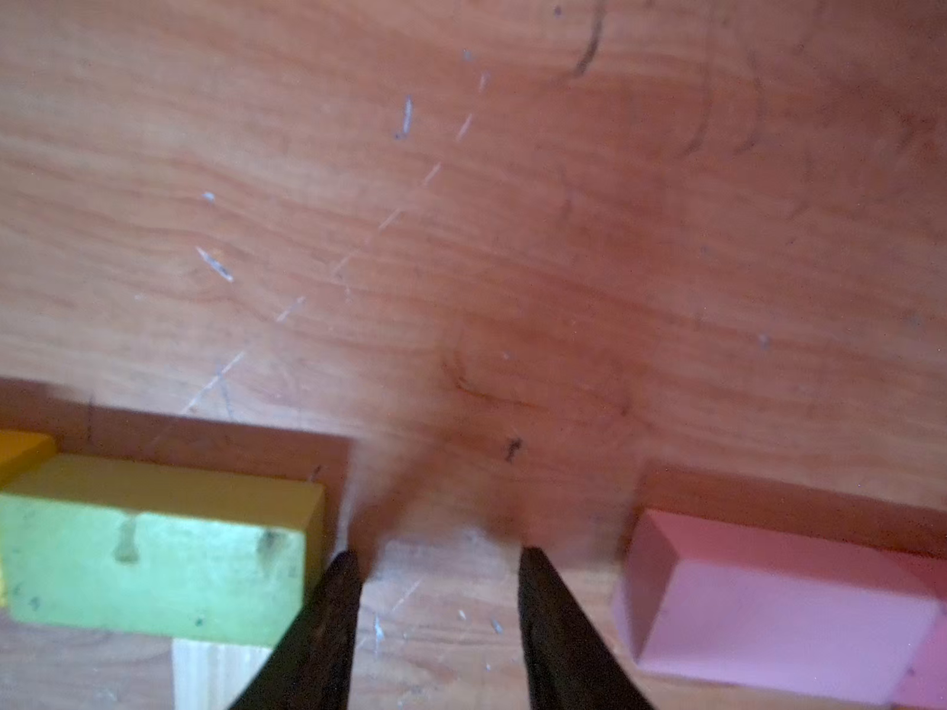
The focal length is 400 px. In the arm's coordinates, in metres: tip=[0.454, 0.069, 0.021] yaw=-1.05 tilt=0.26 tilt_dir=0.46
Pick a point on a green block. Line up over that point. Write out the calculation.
Green block: pixel (186, 553)
Spot straight below the gripper: (444, 562)
Offset right in the picture ~ -0.053 m
Offset up in the picture ~ 0.014 m
Picture right, in the arm's axes = (cos(yaw), sin(yaw)) = (cos(-1.05), sin(-1.05)) = (0.498, -0.867)
Picture up, in the arm's axes = (-sin(yaw), cos(yaw)) = (0.867, 0.498)
Move = offset right * picture right + offset up * picture up = -0.053 * (0.498, -0.867) + 0.014 * (0.867, 0.498) = (-0.014, 0.053) m
Goal = tip + move = (0.454, 0.069) + (-0.014, 0.053) = (0.440, 0.122) m
Length of the move = sqrt((-0.014)**2 + 0.053**2) = 0.055 m
Already lined up (within 0.02 m)? 0.055 >= 0.02, so no
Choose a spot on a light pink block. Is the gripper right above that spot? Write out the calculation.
Light pink block: pixel (743, 604)
Spot straight below the gripper: (444, 562)
Offset right in the picture ~ 0.064 m
Offset up in the picture ~ 0.003 m
Picture right, in the arm's axes = (cos(yaw), sin(yaw)) = (cos(-1.05), sin(-1.05)) = (0.498, -0.867)
Picture up, in the arm's axes = (-sin(yaw), cos(yaw)) = (0.867, 0.498)
Move = offset right * picture right + offset up * picture up = 0.064 * (0.498, -0.867) + 0.003 * (0.867, 0.498) = (0.034, -0.054) m
Goal = tip + move = (0.454, 0.069) + (0.034, -0.054) = (0.488, 0.015) m
Length of the move = sqrt(0.034**2 + (-0.054)**2) = 0.064 m
Lined up (within 0.02 m)? 0.064 >= 0.02, so no
